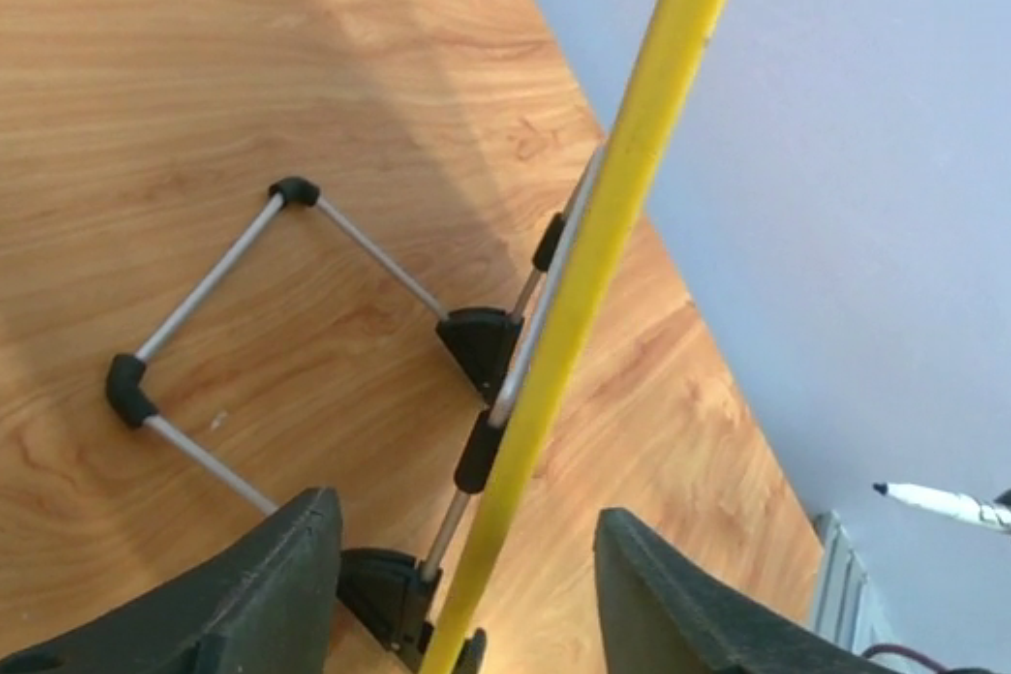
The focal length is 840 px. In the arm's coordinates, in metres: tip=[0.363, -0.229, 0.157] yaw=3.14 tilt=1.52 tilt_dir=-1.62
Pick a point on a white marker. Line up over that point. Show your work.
White marker: pixel (963, 508)
Going straight down, the gripper lands at: (463, 515)
Error right in the picture ~ 0.216 m
Error up in the picture ~ 0.077 m
Picture right, in the arm's axes = (cos(yaw), sin(yaw)) = (cos(3.14), sin(3.14)) = (-1.000, 0.002)
Picture up, in the arm's axes = (-sin(yaw), cos(yaw)) = (-0.002, -1.000)
Move = error right * picture right + error up * picture up = 0.216 * (-1.000, 0.002) + 0.077 * (-0.002, -1.000) = (-0.216, -0.077) m
Goal = tip + move = (0.363, -0.229) + (-0.216, -0.077) = (0.147, -0.306) m
Length of the move = sqrt((-0.216)**2 + (-0.077)**2) = 0.229 m
Lined up before the move (within 0.02 m)? 0.229 >= 0.02, so no
